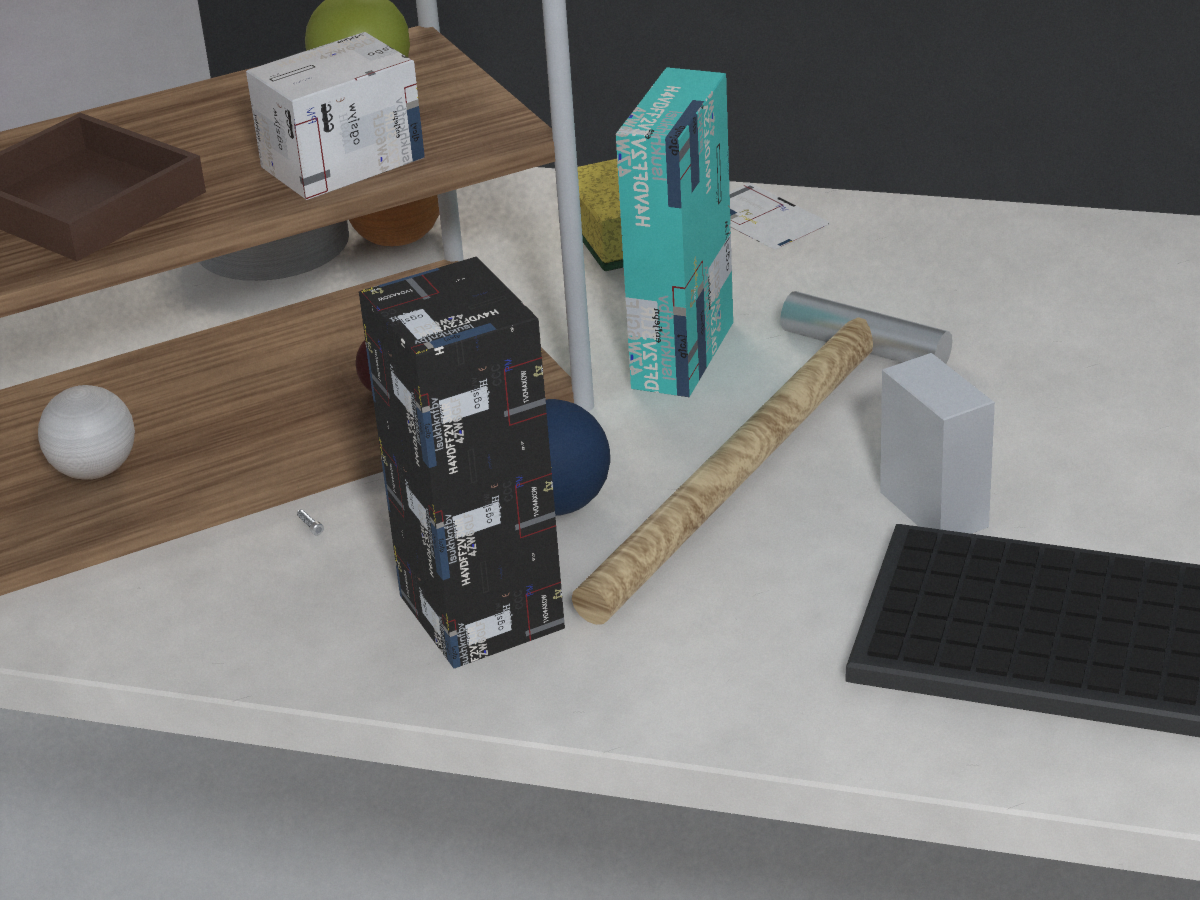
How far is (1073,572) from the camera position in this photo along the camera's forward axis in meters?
1.24

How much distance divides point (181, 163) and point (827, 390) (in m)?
0.42

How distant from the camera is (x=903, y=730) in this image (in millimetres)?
1163

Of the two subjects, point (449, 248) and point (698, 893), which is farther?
point (698, 893)

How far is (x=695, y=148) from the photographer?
136.6 cm

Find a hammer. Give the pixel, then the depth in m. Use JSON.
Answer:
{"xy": [757, 438], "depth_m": 1.350}

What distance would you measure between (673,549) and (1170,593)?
10.75 inches

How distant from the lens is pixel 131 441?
1.36 meters

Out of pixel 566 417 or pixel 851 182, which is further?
pixel 851 182

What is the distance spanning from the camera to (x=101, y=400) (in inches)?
53.08

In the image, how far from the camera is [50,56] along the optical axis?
3578 millimetres

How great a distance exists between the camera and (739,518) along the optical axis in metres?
1.32

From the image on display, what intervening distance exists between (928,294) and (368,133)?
1.408 feet

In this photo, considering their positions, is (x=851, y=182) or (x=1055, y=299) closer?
(x=1055, y=299)

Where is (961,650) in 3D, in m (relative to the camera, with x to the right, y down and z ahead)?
(0.189, 0.105, 1.187)

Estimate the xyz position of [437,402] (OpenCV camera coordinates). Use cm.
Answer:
(-8.1, -2.4, 113.3)

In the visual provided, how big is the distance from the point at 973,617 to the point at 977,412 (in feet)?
0.39

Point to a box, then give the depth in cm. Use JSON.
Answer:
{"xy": [936, 445], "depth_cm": 125.8}

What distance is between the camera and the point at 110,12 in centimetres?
371.1
